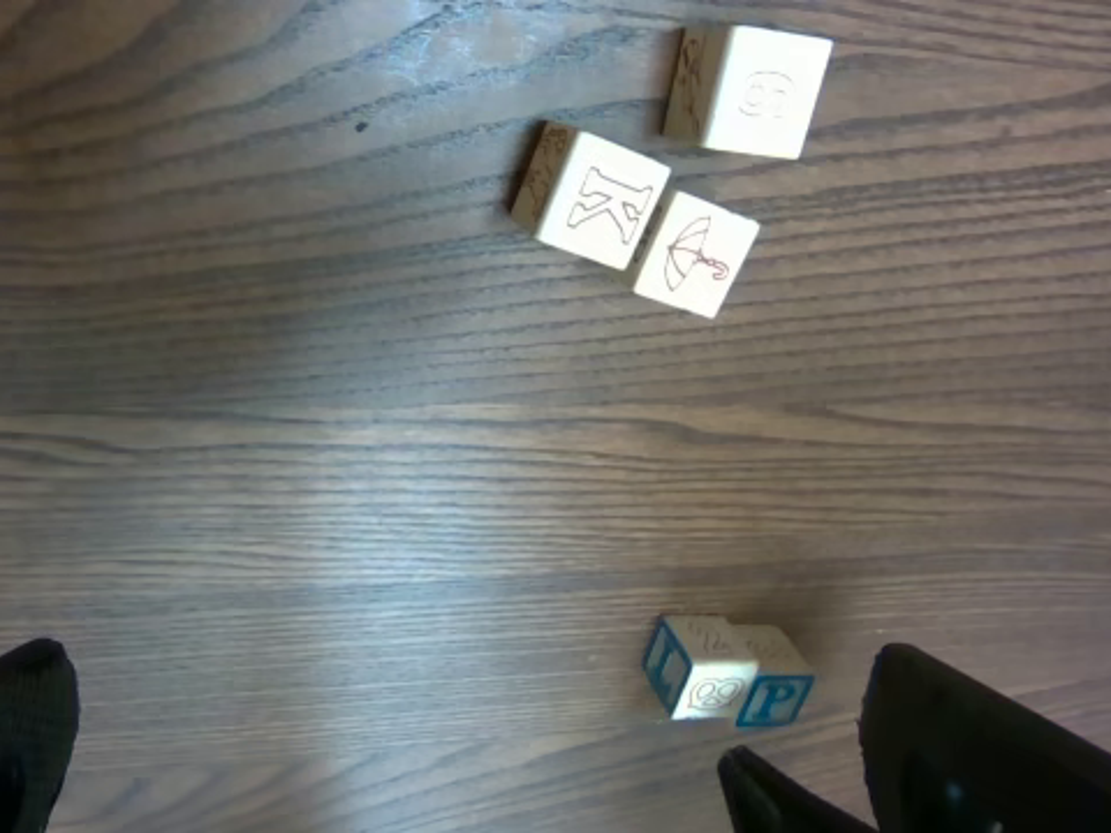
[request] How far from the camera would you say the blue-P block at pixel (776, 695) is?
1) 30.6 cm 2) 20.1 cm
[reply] 1) 30.6 cm
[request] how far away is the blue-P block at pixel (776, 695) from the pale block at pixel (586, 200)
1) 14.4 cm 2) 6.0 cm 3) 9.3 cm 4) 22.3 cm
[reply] 4) 22.3 cm
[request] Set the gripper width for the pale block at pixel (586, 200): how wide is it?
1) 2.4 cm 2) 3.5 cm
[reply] 2) 3.5 cm
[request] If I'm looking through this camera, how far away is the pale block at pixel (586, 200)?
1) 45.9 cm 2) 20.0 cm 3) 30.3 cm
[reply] 2) 20.0 cm
